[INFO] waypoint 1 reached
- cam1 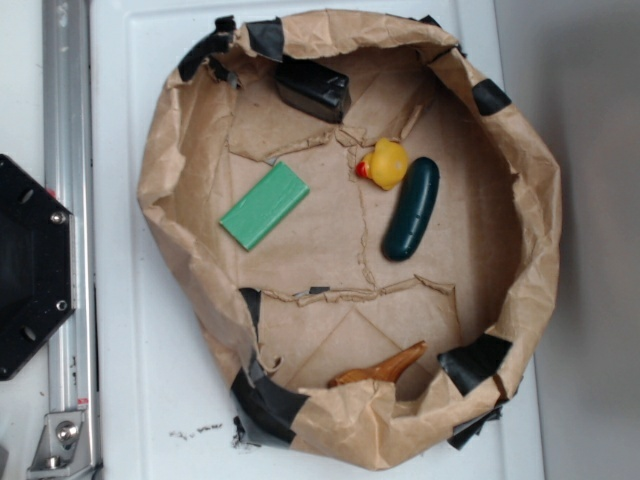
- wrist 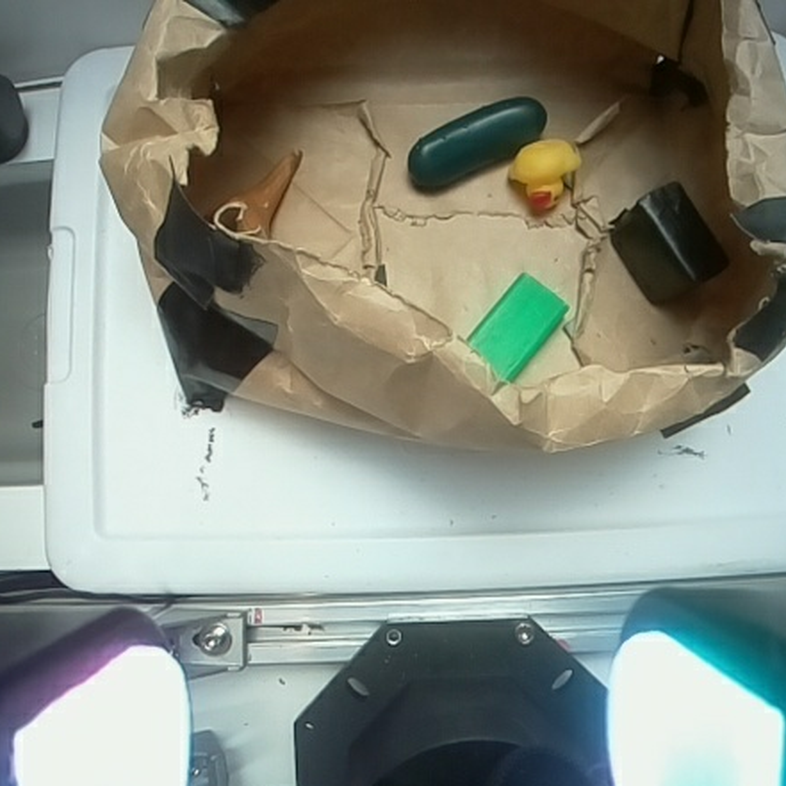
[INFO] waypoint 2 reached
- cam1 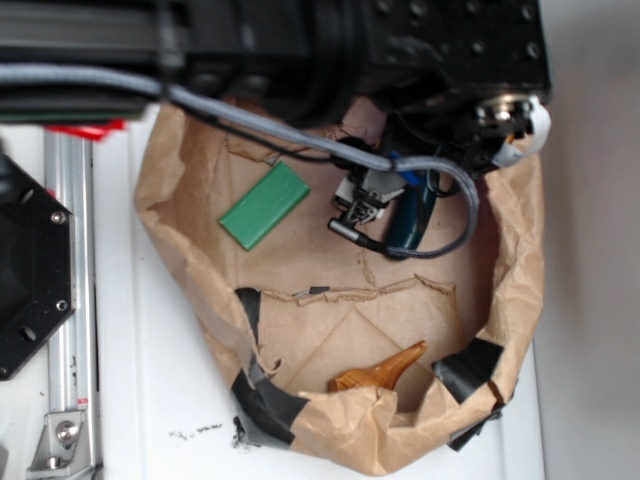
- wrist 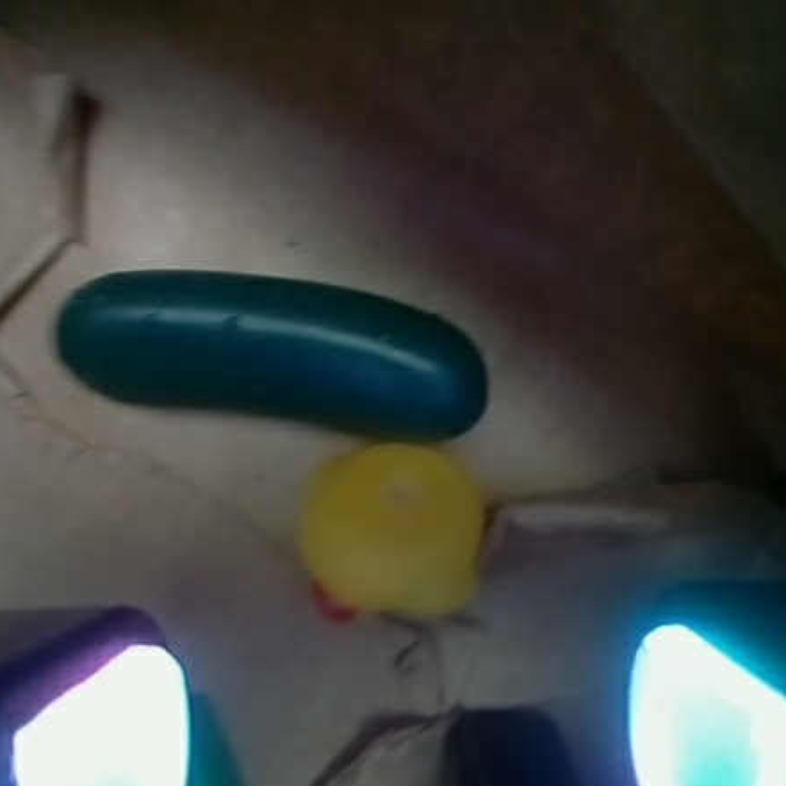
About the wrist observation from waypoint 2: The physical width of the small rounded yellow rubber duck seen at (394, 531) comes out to 0.030 m.
